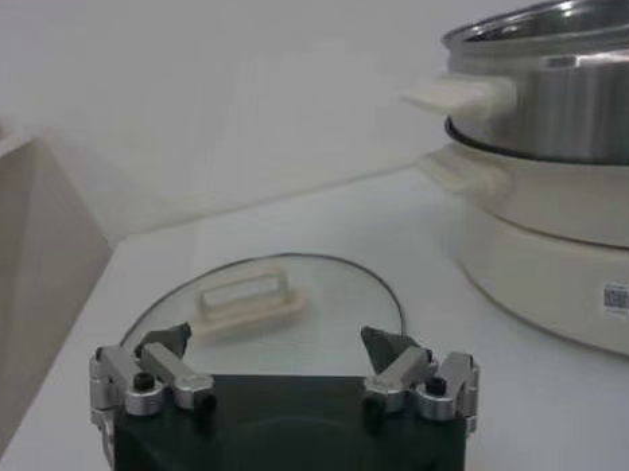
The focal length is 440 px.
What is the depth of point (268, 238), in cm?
59.6
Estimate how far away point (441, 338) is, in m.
0.364
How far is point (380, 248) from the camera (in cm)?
51.0
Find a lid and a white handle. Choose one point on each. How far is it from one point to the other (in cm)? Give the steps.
Lid: pixel (278, 310), depth ≈ 39.6 cm
White handle: pixel (466, 97), depth ≈ 27.9 cm
Offset across the image ≈ 19.4 cm
Depth offset = 39.6 − 27.9 = 11.7 cm
Distance = √(offset across the image² + depth offset²) = √(19.4² + 11.7²) = 22.7 cm
